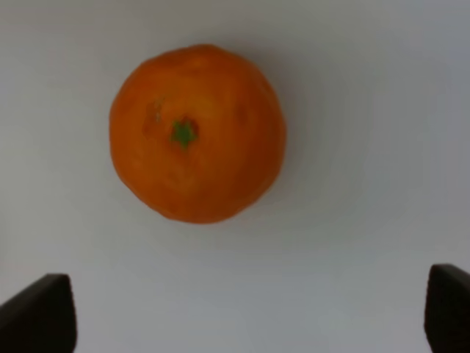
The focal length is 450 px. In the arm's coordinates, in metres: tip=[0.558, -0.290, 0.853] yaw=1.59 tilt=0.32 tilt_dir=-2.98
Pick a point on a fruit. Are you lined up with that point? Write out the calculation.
Fruit: at (198, 126)
Going straight down, the gripper lands at: (244, 220)
Error right in the image ≈ -0.019 m
Error up in the image ≈ 0.045 m
Image right, in the arm's axes = (cos(yaw), sin(yaw)) = (cos(1.59), sin(1.59)) = (-0.019, 1.000)
Image up, in the arm's axes = (-sin(yaw), cos(yaw)) = (-1.000, -0.019)
Move = error right · image right + error up · image up = -0.019 · (-0.019, 1.000) + 0.045 · (-1.000, -0.019) = (-0.045, -0.020) m
Goal = tip + move = (0.558, -0.290) + (-0.045, -0.020) = (0.513, -0.310) m
Length of the move = √((-0.045)² + (-0.020)²) = 0.049 m
Lined up (within 0.02 m)? 0.049 ≥ 0.02, so no
